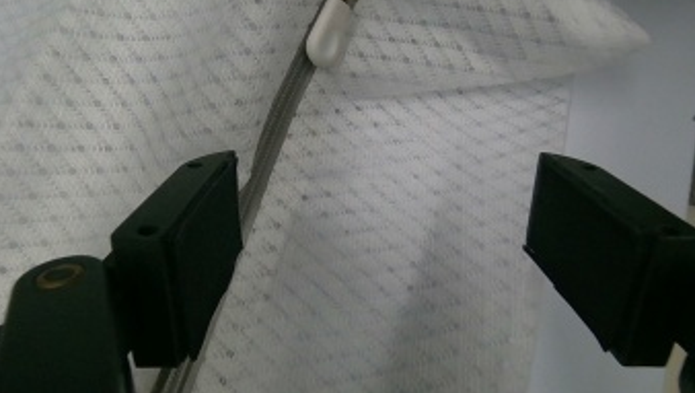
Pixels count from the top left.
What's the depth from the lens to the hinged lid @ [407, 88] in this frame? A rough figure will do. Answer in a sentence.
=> I can't find the hinged lid in this picture.
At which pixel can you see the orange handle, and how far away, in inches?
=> This image doesn't seem to have an orange handle in it.
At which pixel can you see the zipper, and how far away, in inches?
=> [274, 130], 6 inches
